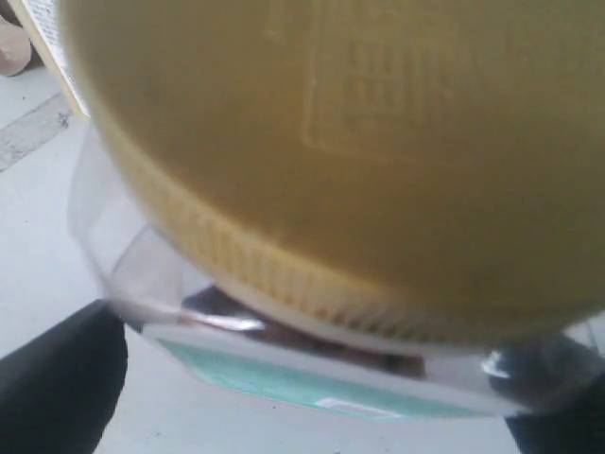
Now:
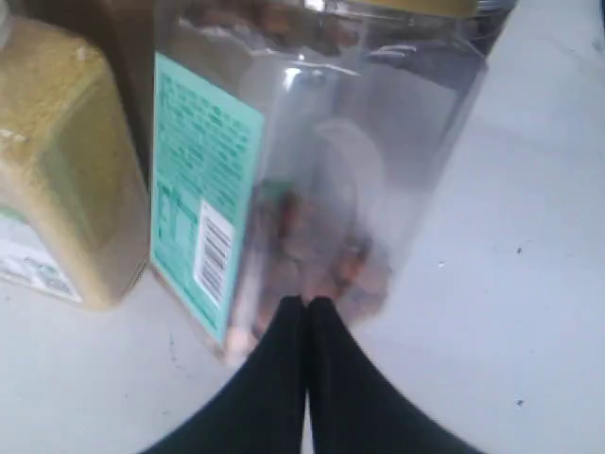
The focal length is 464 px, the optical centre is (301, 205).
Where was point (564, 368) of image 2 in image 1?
out of view
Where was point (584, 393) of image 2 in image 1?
out of view
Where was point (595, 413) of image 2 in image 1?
out of view
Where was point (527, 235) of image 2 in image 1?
out of view
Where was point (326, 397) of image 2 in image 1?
on the gripper
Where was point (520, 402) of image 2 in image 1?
out of view
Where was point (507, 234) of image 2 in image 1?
out of view
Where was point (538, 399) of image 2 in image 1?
out of view
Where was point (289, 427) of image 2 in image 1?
on the gripper
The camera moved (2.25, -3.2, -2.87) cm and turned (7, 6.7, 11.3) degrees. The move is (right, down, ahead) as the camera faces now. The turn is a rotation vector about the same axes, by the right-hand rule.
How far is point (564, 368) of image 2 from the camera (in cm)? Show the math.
In image 1: out of view, so can't triangulate
Estimated depth ≈ 24.3 cm
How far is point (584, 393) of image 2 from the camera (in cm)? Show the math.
In image 1: out of view, so can't triangulate
Estimated depth ≈ 23.6 cm
